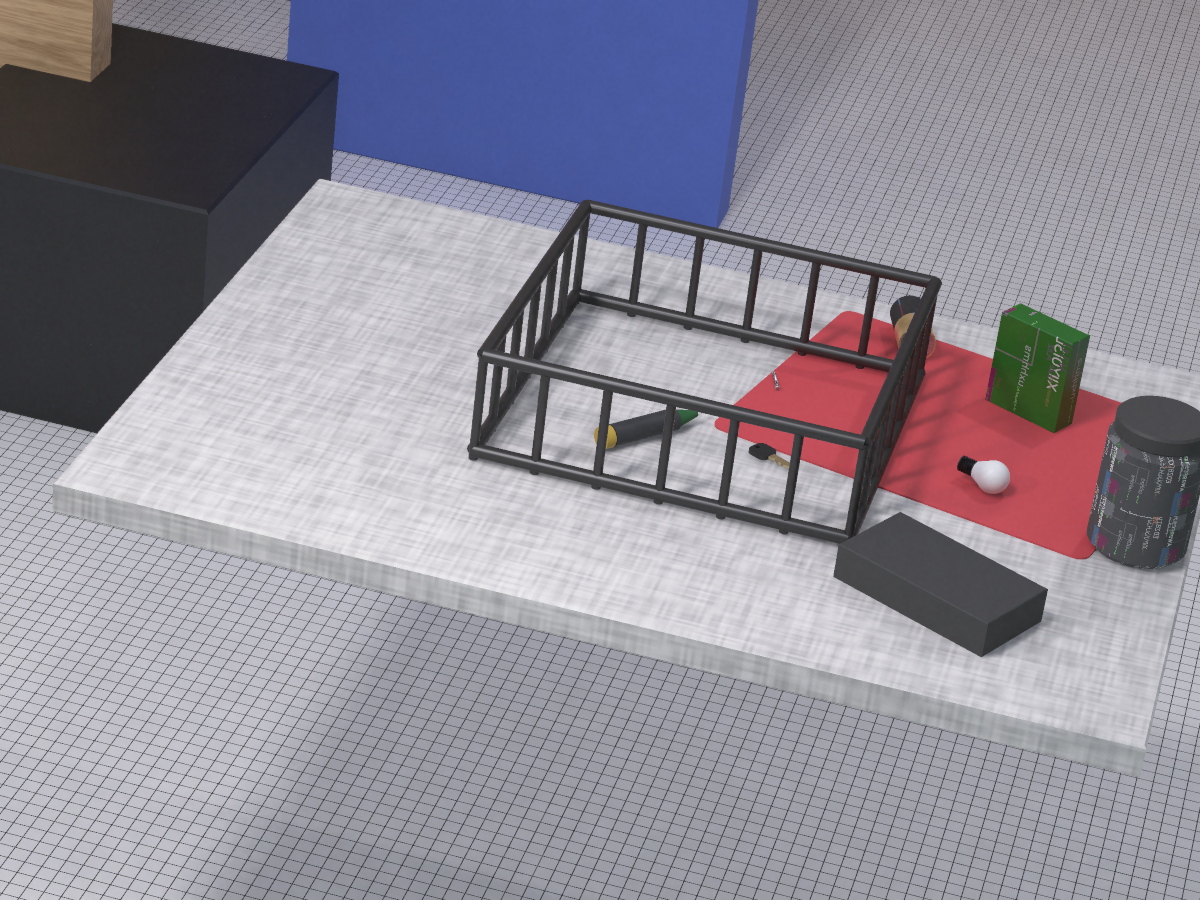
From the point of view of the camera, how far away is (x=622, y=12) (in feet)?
14.504

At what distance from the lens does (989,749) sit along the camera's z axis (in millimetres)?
3524

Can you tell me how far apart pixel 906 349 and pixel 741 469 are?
0.539 feet

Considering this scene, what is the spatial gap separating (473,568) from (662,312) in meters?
0.450

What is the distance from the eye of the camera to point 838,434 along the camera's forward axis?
8.302ft

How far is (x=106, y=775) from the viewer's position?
3311 mm

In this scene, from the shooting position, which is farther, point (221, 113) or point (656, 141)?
point (656, 141)

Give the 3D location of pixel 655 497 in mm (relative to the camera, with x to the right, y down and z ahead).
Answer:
(44, 37, 2598)

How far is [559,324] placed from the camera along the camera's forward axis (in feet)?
9.261

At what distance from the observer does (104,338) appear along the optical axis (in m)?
3.821

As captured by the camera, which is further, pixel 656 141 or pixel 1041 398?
pixel 656 141

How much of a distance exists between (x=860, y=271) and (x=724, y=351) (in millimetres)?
140

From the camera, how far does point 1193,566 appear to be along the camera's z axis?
390.4 cm

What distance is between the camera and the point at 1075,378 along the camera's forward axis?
2.763m

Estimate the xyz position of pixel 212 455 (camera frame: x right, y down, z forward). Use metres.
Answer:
(-0.304, 0.004, 2.596)

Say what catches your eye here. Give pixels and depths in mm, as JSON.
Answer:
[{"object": "marker", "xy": [643, 427], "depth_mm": 2677}, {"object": "box", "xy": [940, 583], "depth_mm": 2491}]

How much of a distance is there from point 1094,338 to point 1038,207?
0.395 metres

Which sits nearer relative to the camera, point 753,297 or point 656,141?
point 753,297
